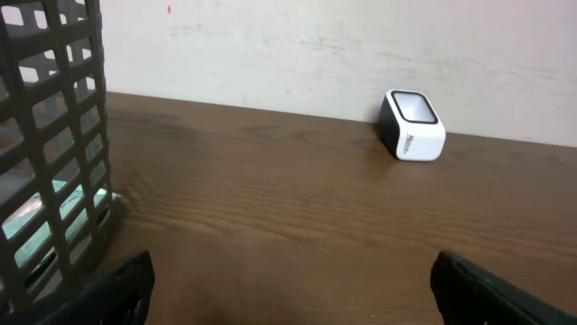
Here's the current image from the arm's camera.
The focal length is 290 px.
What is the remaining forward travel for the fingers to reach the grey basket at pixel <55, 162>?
approx. 0.083 m
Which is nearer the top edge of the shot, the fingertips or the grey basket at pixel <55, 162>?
the grey basket at pixel <55, 162>
